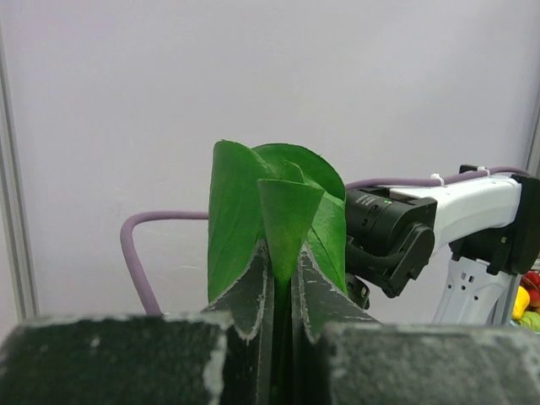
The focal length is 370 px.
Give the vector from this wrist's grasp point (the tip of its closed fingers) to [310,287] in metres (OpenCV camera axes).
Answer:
(0.004, 0.003, -0.055)

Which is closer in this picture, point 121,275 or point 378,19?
point 378,19

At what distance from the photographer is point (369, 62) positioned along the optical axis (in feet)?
2.123

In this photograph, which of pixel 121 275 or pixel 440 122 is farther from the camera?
pixel 121 275

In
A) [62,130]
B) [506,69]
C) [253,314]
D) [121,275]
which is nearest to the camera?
[253,314]

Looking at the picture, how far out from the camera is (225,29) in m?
0.656

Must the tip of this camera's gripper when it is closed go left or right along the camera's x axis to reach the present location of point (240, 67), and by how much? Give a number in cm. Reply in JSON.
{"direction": "left", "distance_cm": 5.9}

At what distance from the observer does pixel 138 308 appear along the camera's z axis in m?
0.812

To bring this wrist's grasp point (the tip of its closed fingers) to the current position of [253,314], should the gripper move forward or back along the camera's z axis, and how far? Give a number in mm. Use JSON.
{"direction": "back", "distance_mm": 72}

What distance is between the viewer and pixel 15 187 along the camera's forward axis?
755 mm

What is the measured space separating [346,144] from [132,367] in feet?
2.251

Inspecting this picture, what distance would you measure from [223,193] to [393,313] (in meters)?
0.729

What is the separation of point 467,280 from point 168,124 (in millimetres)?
571

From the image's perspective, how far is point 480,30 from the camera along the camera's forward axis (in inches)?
24.32

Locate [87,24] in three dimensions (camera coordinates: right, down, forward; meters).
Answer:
(-0.330, -0.323, 0.675)

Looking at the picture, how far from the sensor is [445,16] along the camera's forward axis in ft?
2.027

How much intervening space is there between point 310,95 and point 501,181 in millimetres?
380

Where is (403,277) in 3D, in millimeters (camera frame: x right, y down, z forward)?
(98, 54, 260)

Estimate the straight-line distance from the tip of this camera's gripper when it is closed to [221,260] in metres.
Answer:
0.027

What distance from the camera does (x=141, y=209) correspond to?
2.480 ft

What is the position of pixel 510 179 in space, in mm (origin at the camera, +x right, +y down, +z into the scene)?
(272, -26, 394)

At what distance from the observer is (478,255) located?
0.435m

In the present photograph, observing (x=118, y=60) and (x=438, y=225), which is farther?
(x=118, y=60)

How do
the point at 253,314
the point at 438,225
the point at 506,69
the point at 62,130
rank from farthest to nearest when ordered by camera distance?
1. the point at 62,130
2. the point at 506,69
3. the point at 438,225
4. the point at 253,314

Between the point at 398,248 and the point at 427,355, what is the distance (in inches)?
9.56

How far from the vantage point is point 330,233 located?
0.494 feet

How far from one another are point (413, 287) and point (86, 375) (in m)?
0.812
